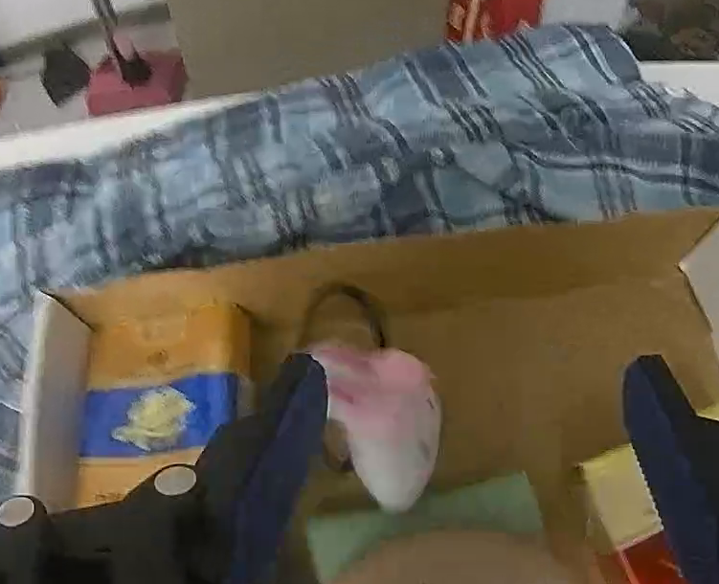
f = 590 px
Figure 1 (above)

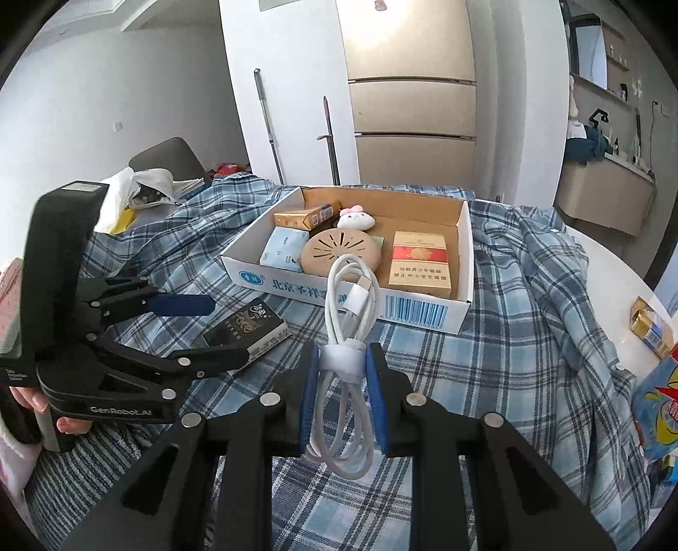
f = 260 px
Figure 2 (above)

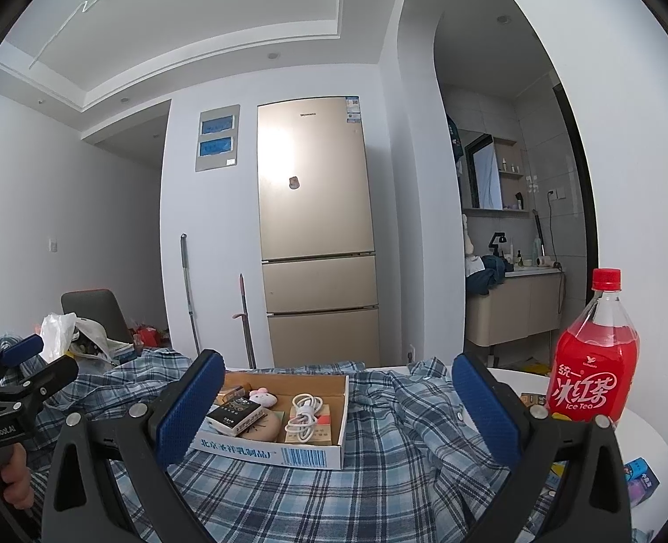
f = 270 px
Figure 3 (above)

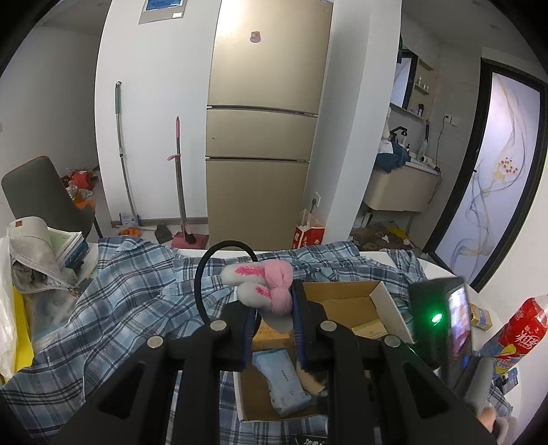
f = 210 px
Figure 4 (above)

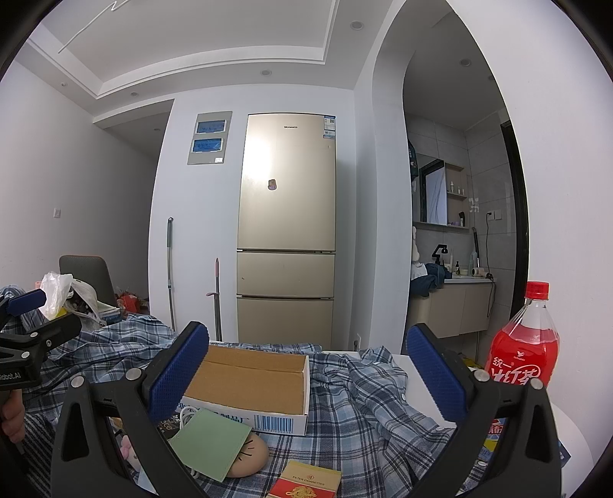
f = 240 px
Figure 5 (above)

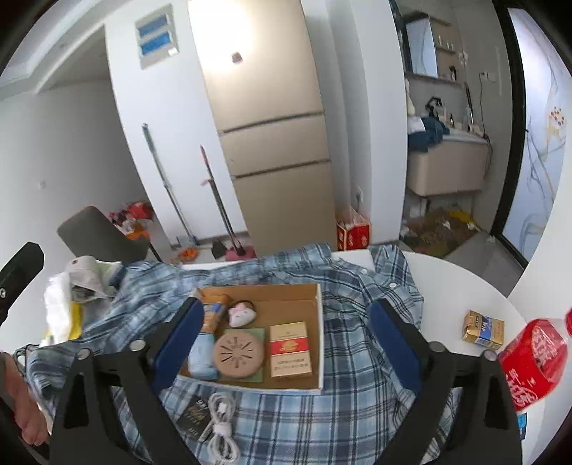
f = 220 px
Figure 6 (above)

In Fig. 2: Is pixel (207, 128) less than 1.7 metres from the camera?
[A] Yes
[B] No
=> B
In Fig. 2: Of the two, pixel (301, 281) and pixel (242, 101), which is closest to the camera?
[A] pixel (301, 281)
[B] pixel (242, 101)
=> A
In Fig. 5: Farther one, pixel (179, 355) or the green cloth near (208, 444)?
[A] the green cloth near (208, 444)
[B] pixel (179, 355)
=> A
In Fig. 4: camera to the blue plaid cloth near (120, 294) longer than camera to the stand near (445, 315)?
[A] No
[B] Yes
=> B
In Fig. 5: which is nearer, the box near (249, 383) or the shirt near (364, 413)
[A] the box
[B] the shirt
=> B
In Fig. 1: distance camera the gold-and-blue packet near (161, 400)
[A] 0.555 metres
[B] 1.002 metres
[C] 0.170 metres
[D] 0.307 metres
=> C
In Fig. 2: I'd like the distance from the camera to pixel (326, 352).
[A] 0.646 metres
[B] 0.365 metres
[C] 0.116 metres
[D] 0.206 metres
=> C
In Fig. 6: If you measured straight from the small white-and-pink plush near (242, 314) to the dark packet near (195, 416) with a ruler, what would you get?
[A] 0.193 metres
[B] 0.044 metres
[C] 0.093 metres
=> A
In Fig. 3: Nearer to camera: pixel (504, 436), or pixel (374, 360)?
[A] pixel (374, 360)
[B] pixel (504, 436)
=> B
